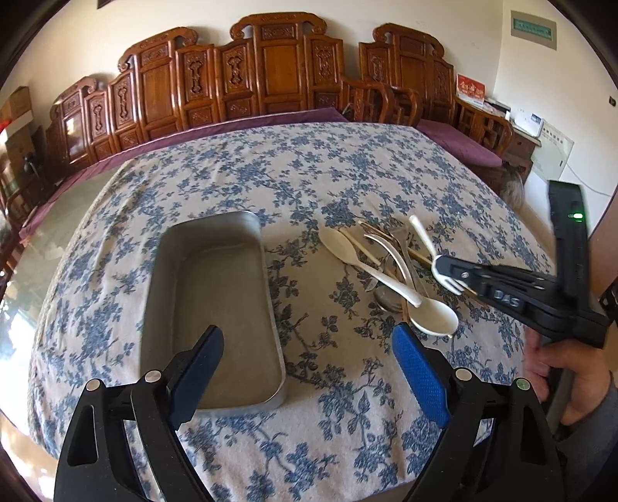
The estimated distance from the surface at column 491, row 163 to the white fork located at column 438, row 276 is 43.7in.
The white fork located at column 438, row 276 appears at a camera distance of 8.3in.
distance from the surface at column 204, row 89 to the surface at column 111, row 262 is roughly 45.4in
